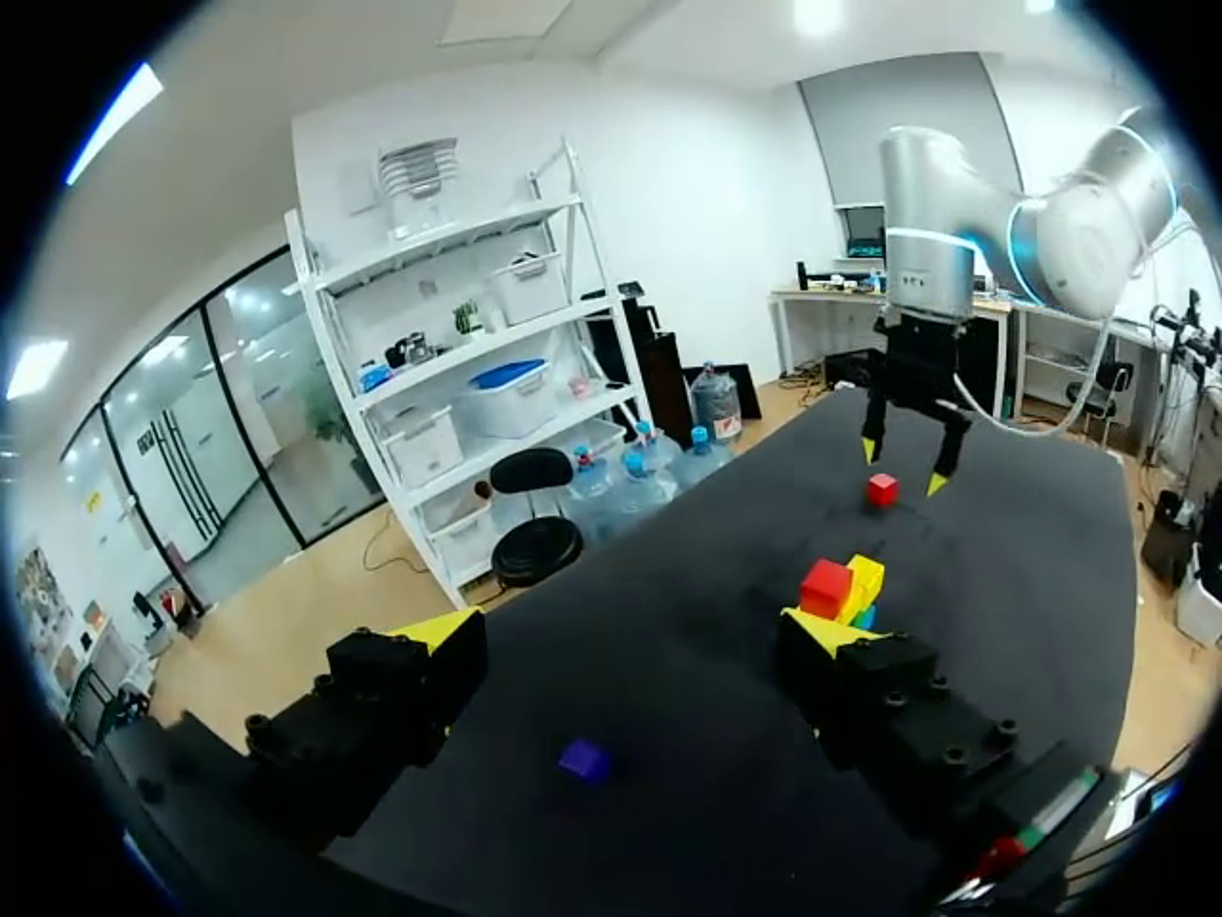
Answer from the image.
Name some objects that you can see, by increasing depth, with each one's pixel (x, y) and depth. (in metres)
1. yellow block: [829, 635]; 0.079 m
2. red cube: [827, 585]; 0.249 m
3. blue cube: [581, 757]; 0.258 m
4. yellow block: [867, 583]; 0.267 m
5. red cube: [883, 491]; 0.445 m
6. white storage shelf: [398, 255]; 1.137 m
7. black office chair: [537, 549]; 1.248 m
8. large water bottle: [638, 495]; 1.375 m
9. large water bottle: [705, 457]; 1.451 m
10. large water bottle: [590, 488]; 1.482 m
11. large water bottle: [657, 451]; 1.561 m
12. large water bottle: [715, 394]; 2.095 m
13. computer monitor: [865, 232]; 2.477 m

